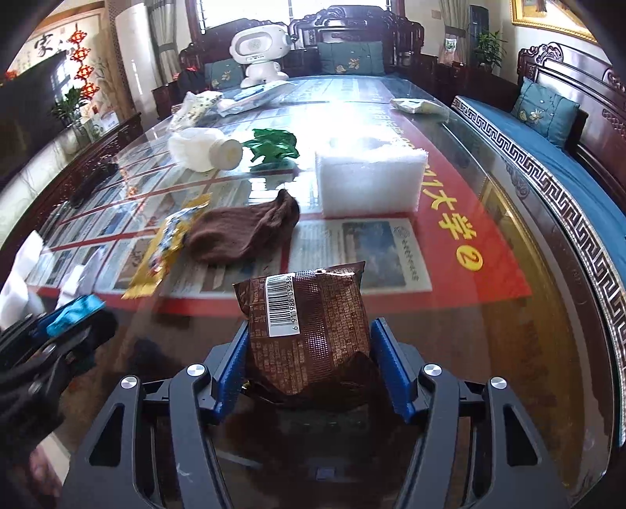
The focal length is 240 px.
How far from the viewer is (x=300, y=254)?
17.4cm

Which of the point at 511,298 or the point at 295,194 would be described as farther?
the point at 295,194

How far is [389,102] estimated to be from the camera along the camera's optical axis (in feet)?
1.411

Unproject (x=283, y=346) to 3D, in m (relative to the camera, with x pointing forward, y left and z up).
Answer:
(0.098, 0.012, -0.036)

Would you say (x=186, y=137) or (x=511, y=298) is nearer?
(x=511, y=298)

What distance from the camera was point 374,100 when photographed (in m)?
0.477

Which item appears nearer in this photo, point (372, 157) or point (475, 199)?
point (372, 157)

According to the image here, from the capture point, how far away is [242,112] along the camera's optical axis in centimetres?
48.1

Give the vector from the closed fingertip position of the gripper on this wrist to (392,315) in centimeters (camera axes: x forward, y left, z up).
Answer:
(0.8, -4.8, 0.5)

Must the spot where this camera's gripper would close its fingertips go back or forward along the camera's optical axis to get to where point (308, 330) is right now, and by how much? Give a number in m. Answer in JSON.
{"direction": "back", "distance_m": 0.028}

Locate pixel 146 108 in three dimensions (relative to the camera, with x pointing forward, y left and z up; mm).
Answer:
(1529, 1585, 1478)

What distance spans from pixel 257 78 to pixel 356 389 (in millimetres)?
1136

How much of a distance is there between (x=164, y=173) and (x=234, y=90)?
839 mm

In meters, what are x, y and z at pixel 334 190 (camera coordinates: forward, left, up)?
(0.174, -0.017, 0.054)

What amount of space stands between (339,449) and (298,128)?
0.405 meters

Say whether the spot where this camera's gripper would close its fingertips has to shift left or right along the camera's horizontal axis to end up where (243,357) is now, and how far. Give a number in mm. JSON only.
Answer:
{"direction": "left", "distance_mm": 31}

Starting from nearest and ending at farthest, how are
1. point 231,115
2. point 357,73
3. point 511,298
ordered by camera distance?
point 511,298
point 231,115
point 357,73

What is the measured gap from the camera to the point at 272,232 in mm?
158

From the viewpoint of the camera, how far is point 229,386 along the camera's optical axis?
0.247 ft

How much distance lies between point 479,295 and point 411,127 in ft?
1.075

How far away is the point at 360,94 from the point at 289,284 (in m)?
0.638

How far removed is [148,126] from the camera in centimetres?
158.2

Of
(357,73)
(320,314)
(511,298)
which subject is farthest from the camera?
(357,73)

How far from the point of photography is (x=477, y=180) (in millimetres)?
227

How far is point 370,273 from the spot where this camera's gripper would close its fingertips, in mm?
56

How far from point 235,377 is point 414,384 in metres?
0.066

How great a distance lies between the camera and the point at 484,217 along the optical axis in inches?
7.30
